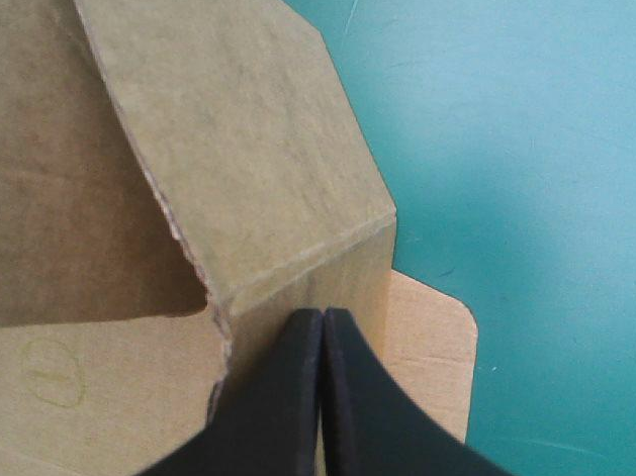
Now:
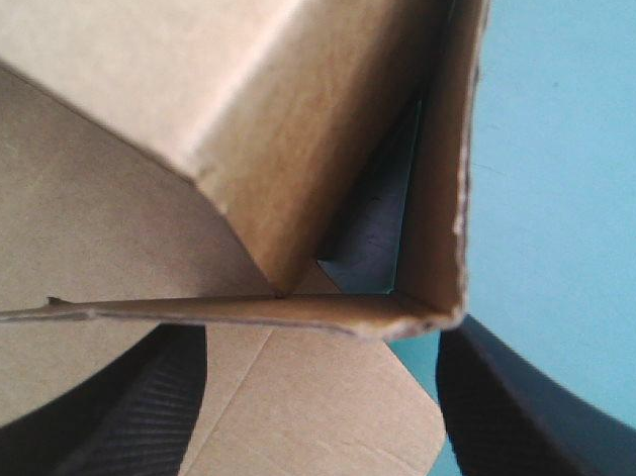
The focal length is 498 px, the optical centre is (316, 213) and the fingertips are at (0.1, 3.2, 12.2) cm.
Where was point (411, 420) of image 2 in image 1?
[437, 323]
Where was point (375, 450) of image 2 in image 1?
[421, 359]
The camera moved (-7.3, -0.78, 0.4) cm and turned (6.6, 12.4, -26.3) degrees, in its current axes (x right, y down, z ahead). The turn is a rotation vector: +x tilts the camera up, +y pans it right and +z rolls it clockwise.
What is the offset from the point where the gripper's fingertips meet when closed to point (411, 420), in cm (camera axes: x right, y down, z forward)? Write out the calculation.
In image 1: (437, 323)
Lens distortion: small
Corrected for the turn = (437, 323) rotated by (-6.6, -12.4, 26.3) degrees = (258, 400)
Disparity in x = 258 - 411 = -153 px
Pixels from centre = 258 - 316 = -58 px
Depth = (focal length * move right - pixels from centre * move ahead) / disparity = (498 * (-7.3) - (-58) * 0.4) / (-153) = (-3635.4 - (-23.2)) / (-153) = -3612.2 / (-153) = 23.6 cm
Right of the camera = (x - centre x) * depth / focal length = (411 - 316) * 23.6 / 498 = 4.5 cm
Down from the camera = (y - centre y) * depth / focal length = (420 - 213) * 23.6 / 498 = 9.8 cm
Offset = (right, down, depth) - fingertips = (4.5, 9.8, 23.6) - (0.1, 3.2, 12.2) = (4.4, 6.6, 11.4) cm
Would closing now pinch that exact spot? no
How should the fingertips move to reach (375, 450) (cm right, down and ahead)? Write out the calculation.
In image 1: (421, 359)
Lens distortion: small
Corrected for the turn = (421, 359) rotated by (-6.6, -12.4, 26.3) degrees = (226, 429)
Disparity in x = 226 - 375 = -149 px
Pixels from centre = 226 - 316 = -90 px
Depth = (focal length * move right - pixels from centre * move ahead) / disparity = (498 * (-7.3) - (-90) * 0.4) / (-149) = (-3635.4 - (-36)) / (-149) = -3599.4 / (-149) = 24.2 cm
Right of the camera = (x - centre x) * depth / focal length = (375 - 316) * 24.2 / 498 = 2.9 cm
Down from the camera = (y - centre y) * depth / focal length = (450 - 213) * 24.2 / 498 = 11.5 cm
Offset = (right, down, depth) - fingertips = (2.9, 11.5, 24.2) - (0.1, 3.2, 12.2) = (2.8, 8.3, 12.0) cm
Would closing now pinch that exact spot? no
